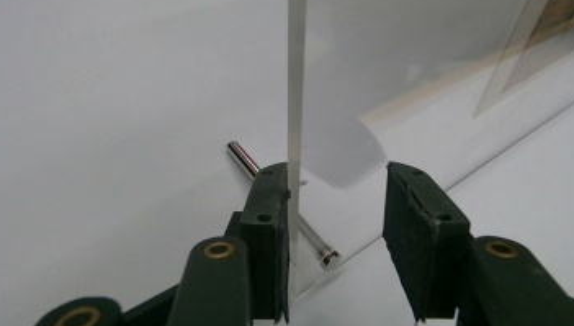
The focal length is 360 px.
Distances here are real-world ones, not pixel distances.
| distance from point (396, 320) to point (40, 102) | 0.18 m |
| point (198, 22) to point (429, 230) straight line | 0.18 m |
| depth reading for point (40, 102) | 0.16 m |
